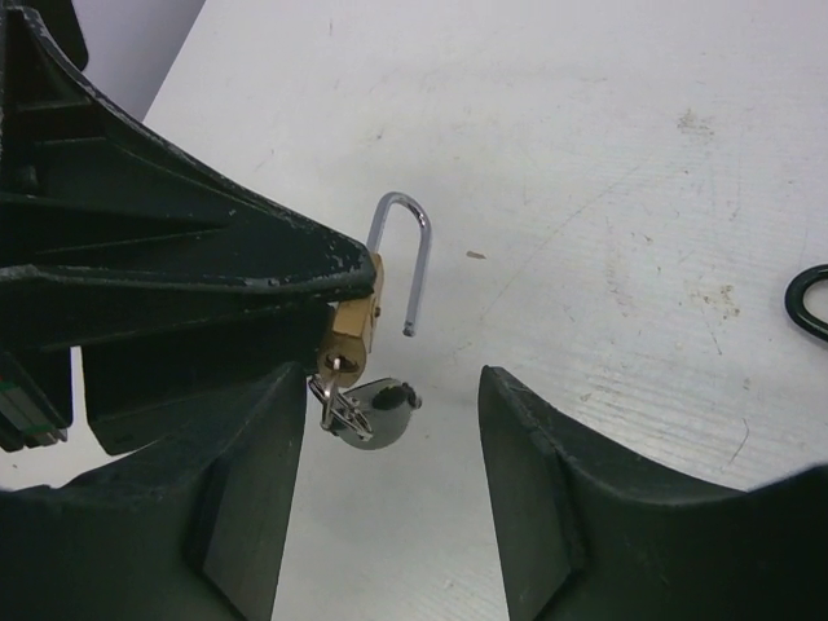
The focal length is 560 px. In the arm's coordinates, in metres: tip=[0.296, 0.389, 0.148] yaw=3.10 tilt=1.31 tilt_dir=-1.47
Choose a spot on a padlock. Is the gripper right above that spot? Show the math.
Padlock: pixel (353, 334)
Spot straight below the gripper: (390, 378)
Error right in the image ≈ 0.001 m
Error up in the image ≈ 0.006 m
Image right, in the arm's axes = (cos(yaw), sin(yaw)) = (cos(3.10), sin(3.10)) = (-0.999, 0.042)
Image up, in the arm's axes = (-sin(yaw), cos(yaw)) = (-0.042, -0.999)
Move = error right × image right + error up × image up = 0.001 × (-0.999, 0.042) + 0.006 × (-0.042, -0.999) = (-0.001, -0.006) m
Goal = tip + move = (0.296, 0.389) + (-0.001, -0.006) = (0.295, 0.383) m
Length of the move = √((-0.001)² + (-0.006)²) = 0.006 m
Lined up (within 0.02 m)? 0.006 < 0.02, so yes
